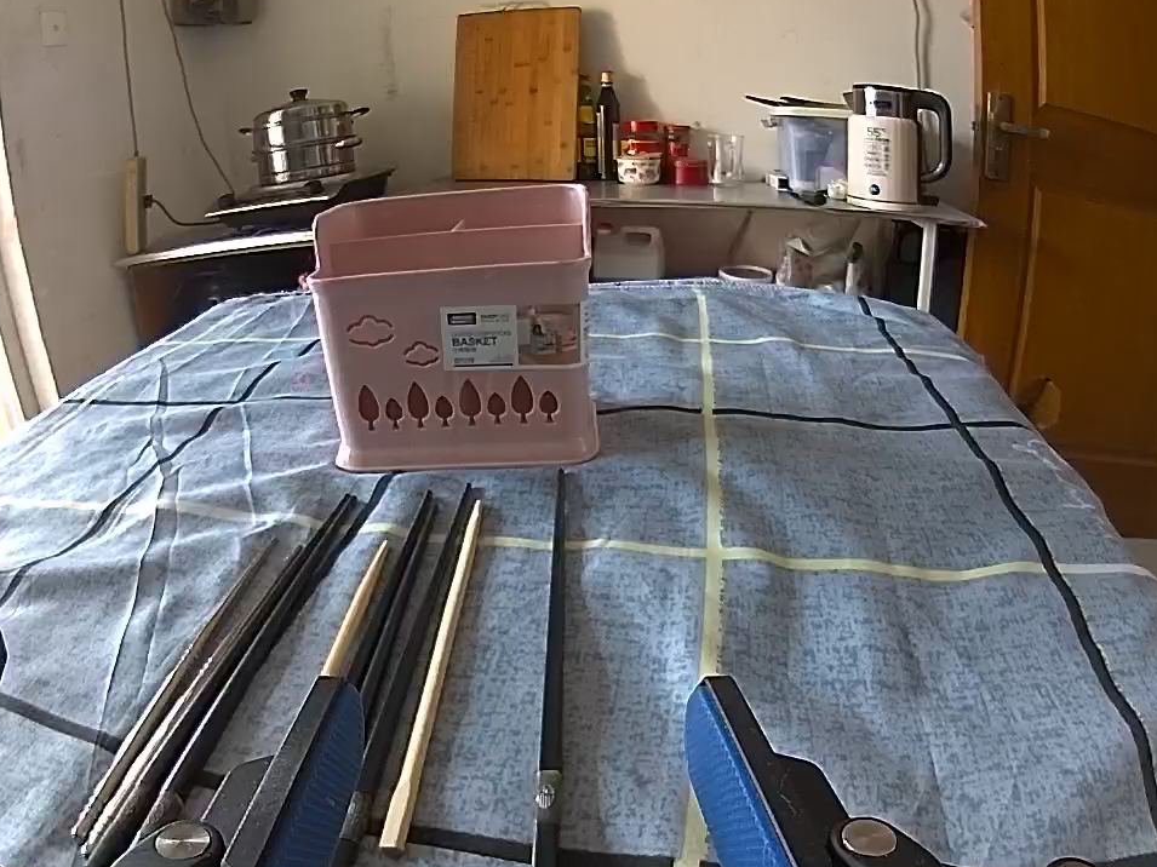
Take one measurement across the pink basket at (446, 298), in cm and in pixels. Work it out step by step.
Physical span ≈ 13.7 cm
Edges: (320, 334), (582, 322)
Apparent span = √((582 - 320)² + (334 - 322)²) = 262 px
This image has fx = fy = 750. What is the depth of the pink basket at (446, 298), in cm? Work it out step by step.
Distance from the camera = focal length · physical span / apparent span = 750 · 13.7 / 262 = 39.2 cm
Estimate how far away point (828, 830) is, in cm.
7.7
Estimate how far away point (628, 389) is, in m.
0.48
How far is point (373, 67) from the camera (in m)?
1.65
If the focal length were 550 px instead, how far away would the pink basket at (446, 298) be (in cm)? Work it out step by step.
Distance from the camera = focal length · physical span / apparent span = 550 · 13.7 / 262 = 28.8 cm
